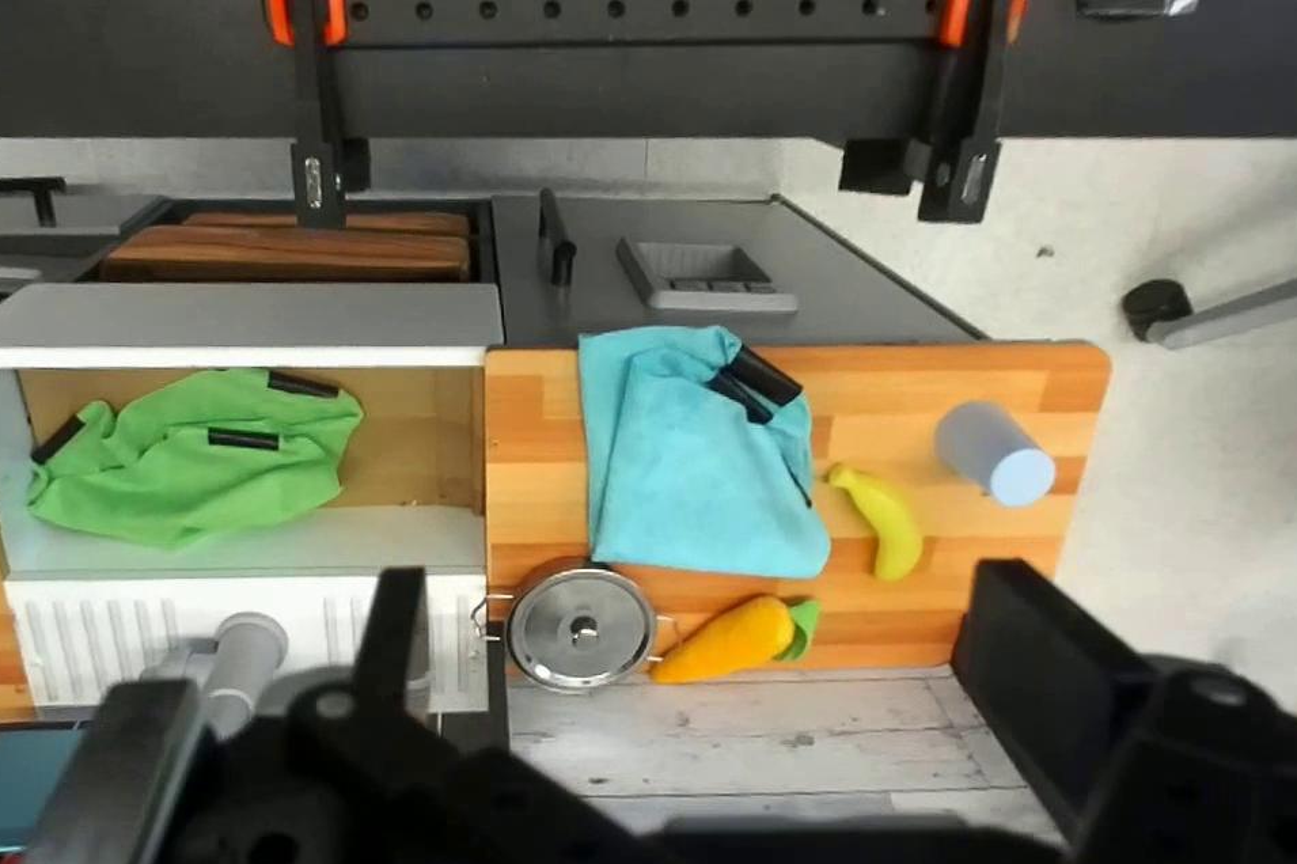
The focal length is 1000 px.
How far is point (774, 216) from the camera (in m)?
1.008
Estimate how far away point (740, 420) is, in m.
0.605
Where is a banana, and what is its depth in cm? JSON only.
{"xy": [882, 522], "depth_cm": 62.8}
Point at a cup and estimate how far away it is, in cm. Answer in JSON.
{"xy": [996, 451], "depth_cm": 57.0}
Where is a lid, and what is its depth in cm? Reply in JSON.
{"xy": [602, 650], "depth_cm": 69.4}
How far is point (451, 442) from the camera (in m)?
0.746
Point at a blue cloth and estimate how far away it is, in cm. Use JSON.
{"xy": [705, 476], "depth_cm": 62.6}
